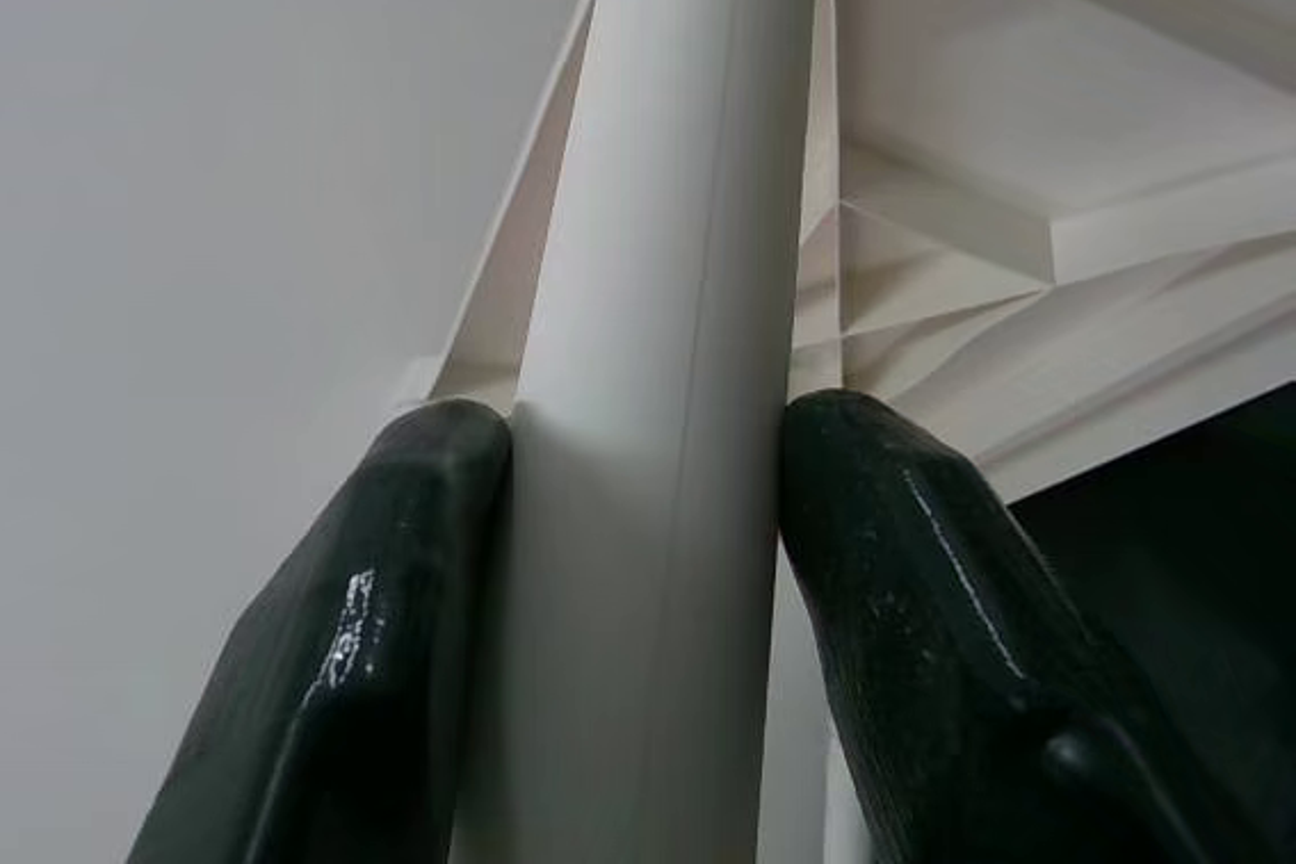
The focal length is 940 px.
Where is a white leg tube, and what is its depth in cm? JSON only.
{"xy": [619, 744], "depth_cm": 7.8}
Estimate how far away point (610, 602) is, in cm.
8.2
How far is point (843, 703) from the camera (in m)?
0.072
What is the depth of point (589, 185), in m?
0.105
